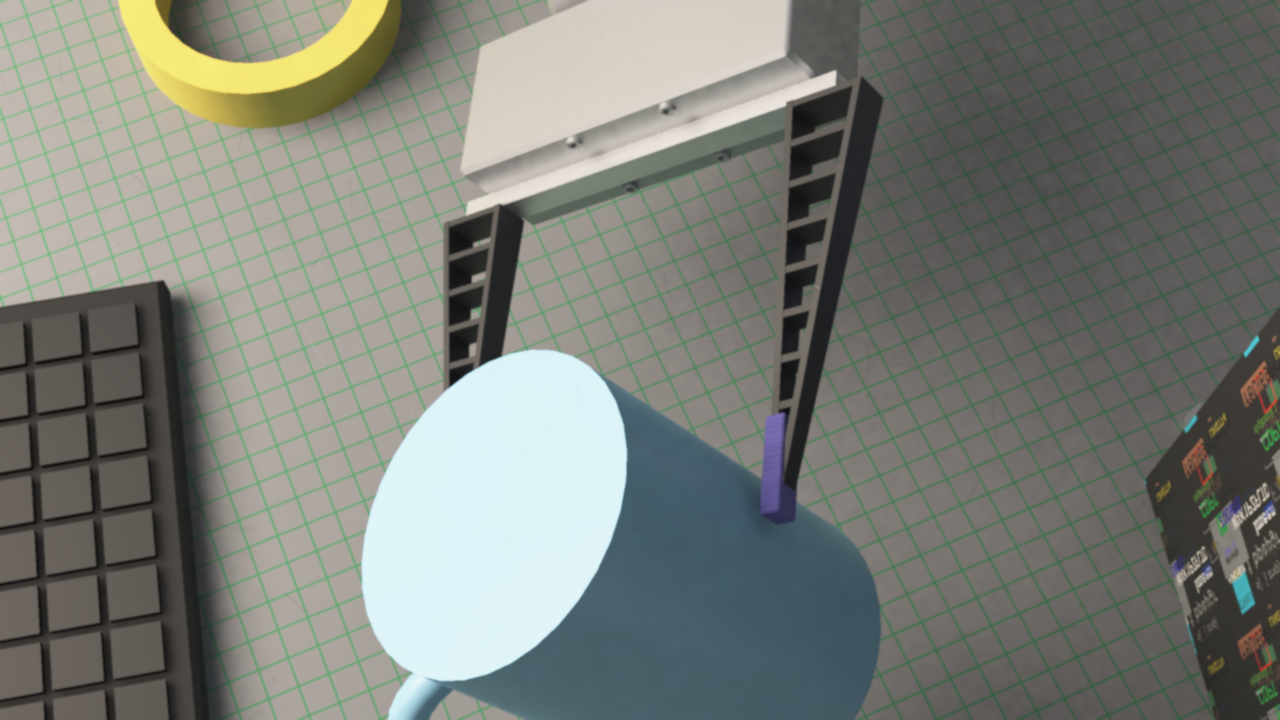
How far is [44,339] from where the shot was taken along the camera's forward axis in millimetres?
600

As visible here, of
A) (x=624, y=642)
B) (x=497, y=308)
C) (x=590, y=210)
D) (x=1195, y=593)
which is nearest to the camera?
(x=624, y=642)

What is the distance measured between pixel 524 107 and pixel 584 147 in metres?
0.026

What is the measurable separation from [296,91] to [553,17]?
13.6cm

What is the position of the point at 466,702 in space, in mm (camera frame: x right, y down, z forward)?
(-56, 110, 567)

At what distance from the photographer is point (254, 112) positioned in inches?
25.29

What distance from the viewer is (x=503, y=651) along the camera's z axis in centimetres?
38.8

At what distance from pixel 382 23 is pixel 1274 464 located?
0.349 meters

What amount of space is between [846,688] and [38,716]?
26.1cm

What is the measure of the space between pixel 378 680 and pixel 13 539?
12.7cm

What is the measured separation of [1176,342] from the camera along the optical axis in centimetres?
61.8

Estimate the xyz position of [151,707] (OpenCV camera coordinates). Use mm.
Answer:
(-152, 108, 549)

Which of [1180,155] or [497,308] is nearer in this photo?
[497,308]

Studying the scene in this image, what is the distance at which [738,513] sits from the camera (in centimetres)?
42.2

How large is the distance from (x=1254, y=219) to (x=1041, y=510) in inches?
5.55

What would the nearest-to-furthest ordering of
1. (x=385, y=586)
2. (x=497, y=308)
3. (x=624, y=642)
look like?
(x=624, y=642)
(x=385, y=586)
(x=497, y=308)

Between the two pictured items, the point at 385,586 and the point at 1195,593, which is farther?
the point at 1195,593

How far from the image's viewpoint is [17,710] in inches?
21.61

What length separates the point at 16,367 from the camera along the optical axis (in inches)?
23.54

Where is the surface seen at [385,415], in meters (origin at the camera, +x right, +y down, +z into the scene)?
(-0.088, 0.019, 0.607)

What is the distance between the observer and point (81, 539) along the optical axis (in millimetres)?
571

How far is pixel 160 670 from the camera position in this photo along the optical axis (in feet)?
1.818

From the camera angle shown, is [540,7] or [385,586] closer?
[385,586]
